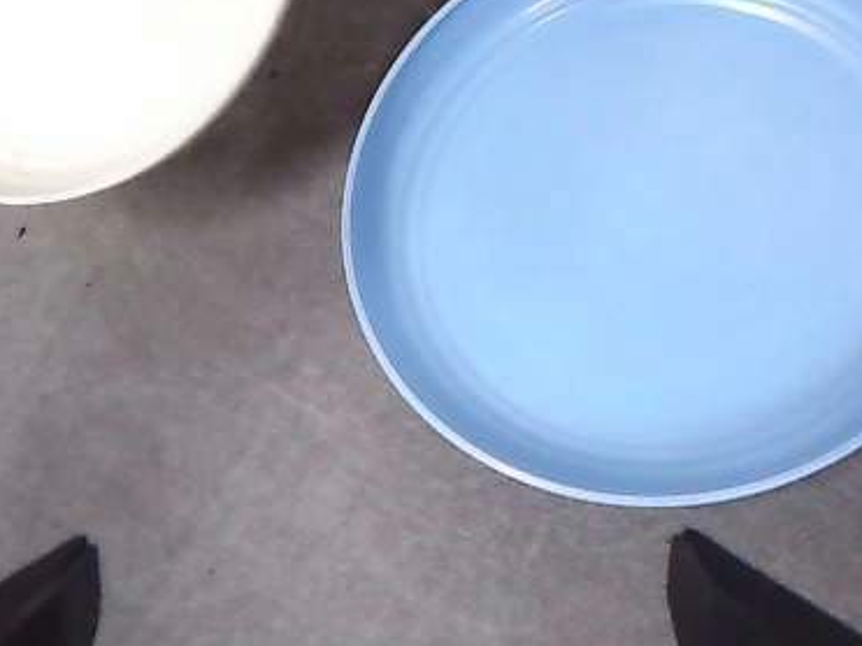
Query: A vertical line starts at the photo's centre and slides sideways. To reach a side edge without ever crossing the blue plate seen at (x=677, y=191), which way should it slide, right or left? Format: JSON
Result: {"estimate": "left"}
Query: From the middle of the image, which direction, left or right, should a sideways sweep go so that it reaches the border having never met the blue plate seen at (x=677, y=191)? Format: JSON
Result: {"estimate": "left"}
